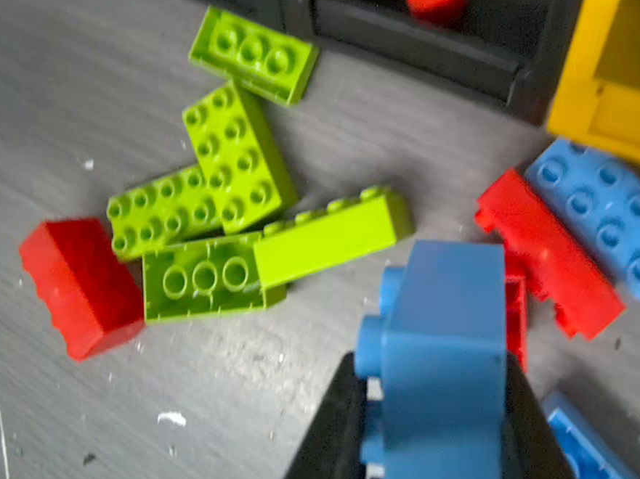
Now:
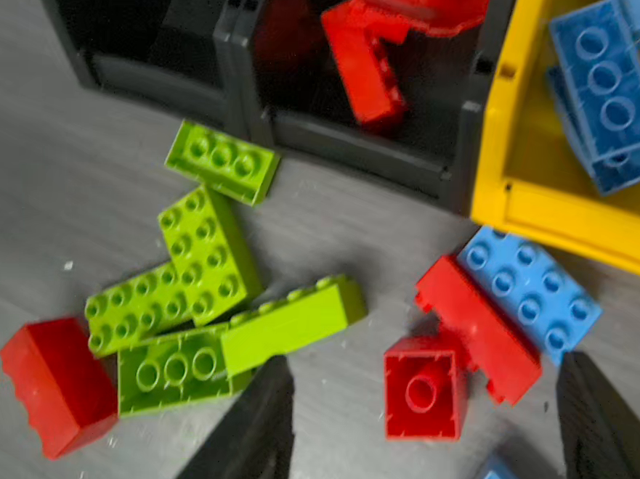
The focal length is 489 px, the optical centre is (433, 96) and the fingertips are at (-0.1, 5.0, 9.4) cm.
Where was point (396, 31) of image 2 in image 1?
out of view
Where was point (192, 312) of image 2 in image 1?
[221, 219]
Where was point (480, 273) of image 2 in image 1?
[553, 192]
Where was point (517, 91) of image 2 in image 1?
out of view
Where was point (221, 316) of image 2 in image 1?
[253, 224]
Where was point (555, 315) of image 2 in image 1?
out of view
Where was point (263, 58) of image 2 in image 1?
out of view
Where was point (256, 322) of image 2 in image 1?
[291, 233]
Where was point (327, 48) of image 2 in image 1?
out of view
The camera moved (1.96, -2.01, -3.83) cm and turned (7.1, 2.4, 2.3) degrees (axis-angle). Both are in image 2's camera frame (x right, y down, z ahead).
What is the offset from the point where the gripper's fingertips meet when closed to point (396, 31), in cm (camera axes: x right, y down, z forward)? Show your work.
Match in image 1: out of view, so can't triangulate
Estimated depth ≈ 25.7 cm
Right of the camera ≈ -1.9 cm
Down from the camera ≈ -3.2 cm
From the fingertips = (right, down, depth) - fingertips = (-1.9, -3.2, 25.7) - (-0.1, 5.0, 9.4) = (-1.8, -8.2, 16.3) cm
Is that point where the fingertips would close? no
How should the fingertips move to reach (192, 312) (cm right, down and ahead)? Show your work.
Match in image 1: (221, 219)
Lens distortion: small, but non-square pixels can throw off triangulation
Estimated depth ≈ 25.5 cm
Right of the camera ≈ -12.5 cm
Down from the camera ≈ 10.5 cm
From the fingertips = (right, down, depth) - fingertips = (-12.5, 10.5, 25.5) - (-0.1, 5.0, 9.4) = (-12.4, 5.5, 16.1) cm
Is that point where the fingertips would close? no
